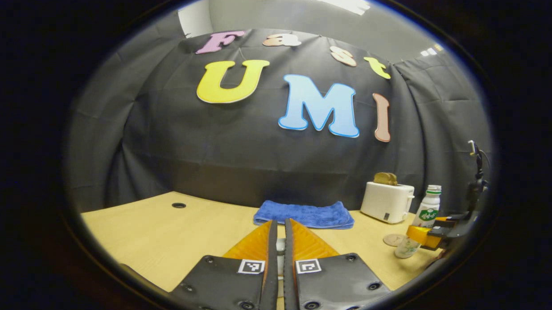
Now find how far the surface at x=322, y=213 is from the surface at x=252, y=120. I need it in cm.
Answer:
50.6
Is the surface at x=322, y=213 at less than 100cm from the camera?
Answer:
yep
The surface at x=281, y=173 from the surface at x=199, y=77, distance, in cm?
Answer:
71.4
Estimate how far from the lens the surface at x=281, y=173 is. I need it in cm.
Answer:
56.2
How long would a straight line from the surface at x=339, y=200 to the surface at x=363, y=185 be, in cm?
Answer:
14.5
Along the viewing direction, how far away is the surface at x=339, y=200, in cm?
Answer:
56.8
